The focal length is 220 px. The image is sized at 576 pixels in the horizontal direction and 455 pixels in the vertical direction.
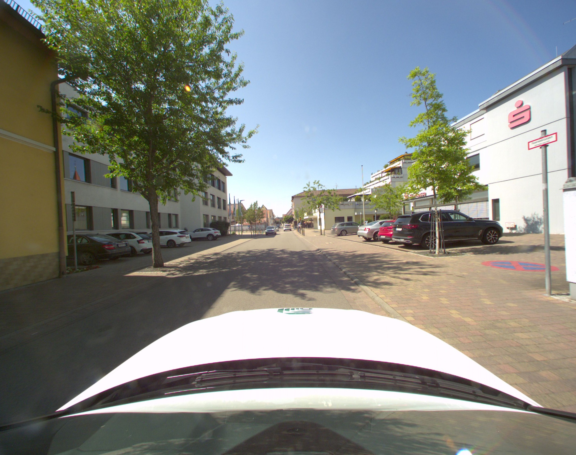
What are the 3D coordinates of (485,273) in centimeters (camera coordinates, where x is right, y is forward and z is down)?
(469, 522, 114)

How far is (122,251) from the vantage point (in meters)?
10.7

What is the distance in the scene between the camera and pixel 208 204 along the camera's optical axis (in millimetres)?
31597

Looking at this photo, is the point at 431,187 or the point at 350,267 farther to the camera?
the point at 431,187

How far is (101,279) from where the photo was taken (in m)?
6.64

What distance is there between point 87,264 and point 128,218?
39.3ft

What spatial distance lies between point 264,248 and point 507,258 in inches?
417

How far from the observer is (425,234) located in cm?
989

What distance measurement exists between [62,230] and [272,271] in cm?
717

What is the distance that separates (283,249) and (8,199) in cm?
1031

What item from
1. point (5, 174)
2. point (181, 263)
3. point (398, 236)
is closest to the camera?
point (5, 174)

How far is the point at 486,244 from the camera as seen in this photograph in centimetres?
976

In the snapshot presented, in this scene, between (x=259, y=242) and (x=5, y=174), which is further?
(x=259, y=242)

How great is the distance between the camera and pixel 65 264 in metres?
7.28

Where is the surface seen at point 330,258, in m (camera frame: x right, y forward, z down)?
(1.65, 9.27, 1.37)

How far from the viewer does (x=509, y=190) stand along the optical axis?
1453cm

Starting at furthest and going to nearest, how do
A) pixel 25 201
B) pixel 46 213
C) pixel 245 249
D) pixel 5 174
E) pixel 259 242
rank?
pixel 259 242 > pixel 245 249 > pixel 46 213 > pixel 25 201 > pixel 5 174

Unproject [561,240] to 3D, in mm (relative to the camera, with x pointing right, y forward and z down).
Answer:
(4610, 3691, 243)

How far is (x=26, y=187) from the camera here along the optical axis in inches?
249

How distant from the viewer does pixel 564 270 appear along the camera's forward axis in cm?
370

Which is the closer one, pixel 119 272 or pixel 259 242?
pixel 119 272

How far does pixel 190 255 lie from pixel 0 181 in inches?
277

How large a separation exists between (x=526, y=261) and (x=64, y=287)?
12.9m
